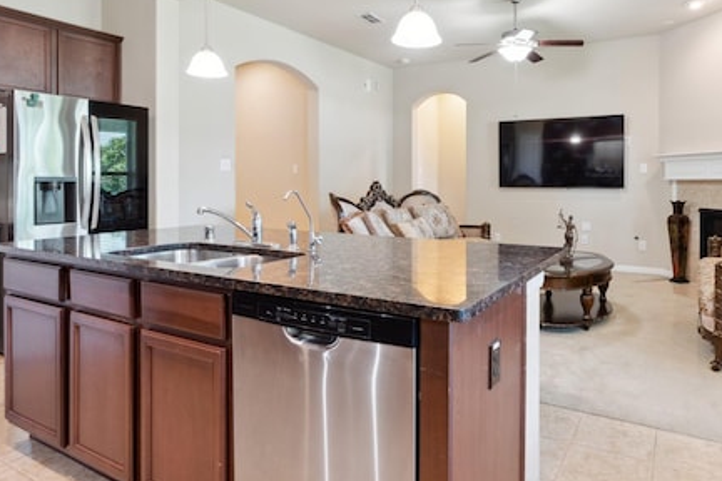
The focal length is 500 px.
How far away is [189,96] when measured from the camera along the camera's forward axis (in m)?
4.49

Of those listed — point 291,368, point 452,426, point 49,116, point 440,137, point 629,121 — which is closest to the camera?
point 452,426

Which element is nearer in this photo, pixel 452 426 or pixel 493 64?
pixel 452 426

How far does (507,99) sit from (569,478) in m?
5.60

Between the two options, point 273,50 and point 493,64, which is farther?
point 493,64

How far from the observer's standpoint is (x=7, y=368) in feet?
8.05

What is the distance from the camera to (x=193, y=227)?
3.10 meters

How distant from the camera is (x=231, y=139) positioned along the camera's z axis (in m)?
4.99

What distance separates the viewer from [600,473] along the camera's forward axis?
205cm

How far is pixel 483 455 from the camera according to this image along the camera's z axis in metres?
1.38

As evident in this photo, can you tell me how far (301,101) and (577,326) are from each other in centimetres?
471

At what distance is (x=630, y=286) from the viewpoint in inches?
206

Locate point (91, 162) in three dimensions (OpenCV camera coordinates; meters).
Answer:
(-1.94, -0.58, 3.76)

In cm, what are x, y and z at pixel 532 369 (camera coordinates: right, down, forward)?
(62, 46, 176)

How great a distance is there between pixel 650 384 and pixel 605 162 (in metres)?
3.96

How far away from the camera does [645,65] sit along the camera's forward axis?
560 centimetres

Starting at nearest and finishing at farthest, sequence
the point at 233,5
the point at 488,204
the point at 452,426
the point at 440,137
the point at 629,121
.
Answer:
the point at 452,426, the point at 233,5, the point at 629,121, the point at 488,204, the point at 440,137

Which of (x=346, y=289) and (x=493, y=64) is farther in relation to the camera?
(x=493, y=64)

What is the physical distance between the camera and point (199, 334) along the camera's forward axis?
5.45 feet

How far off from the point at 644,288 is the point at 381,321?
494cm

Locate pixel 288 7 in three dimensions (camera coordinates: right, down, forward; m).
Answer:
(-0.71, -2.33, 4.85)

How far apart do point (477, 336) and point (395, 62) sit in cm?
639

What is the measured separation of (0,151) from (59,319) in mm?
1958
